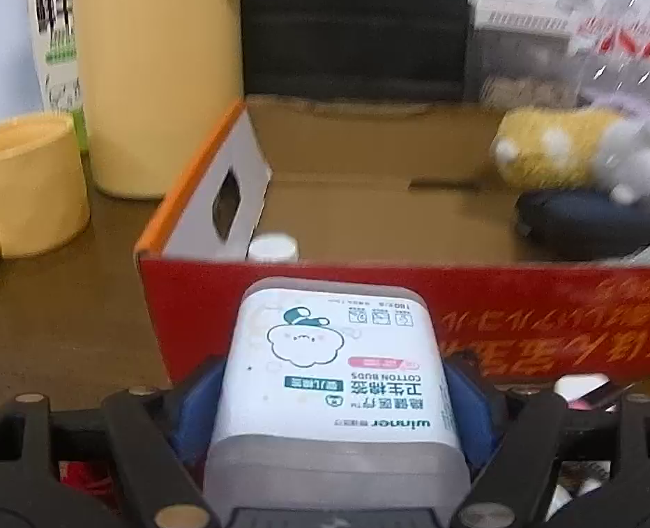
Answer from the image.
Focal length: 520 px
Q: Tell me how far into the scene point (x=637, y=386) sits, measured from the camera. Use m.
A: 0.219
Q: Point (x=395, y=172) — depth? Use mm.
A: 408
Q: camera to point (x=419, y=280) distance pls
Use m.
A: 0.187
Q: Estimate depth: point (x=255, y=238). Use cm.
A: 34.4
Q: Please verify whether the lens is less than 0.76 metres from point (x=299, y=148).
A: Yes
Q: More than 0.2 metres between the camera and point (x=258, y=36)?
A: Yes
